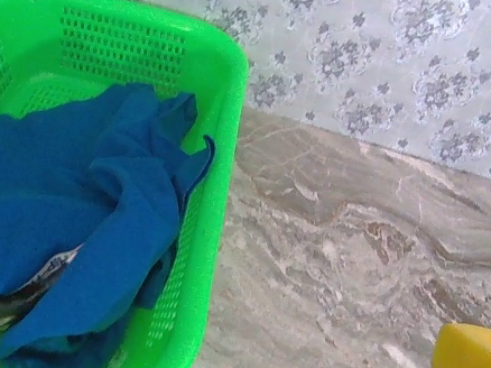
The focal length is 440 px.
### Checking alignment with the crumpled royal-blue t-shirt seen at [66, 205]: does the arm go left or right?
left

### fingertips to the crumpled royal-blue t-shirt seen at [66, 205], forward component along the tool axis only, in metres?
0.201 metres

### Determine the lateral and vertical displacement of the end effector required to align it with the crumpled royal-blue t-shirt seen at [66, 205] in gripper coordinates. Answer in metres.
left by 0.101 metres and down by 0.075 metres

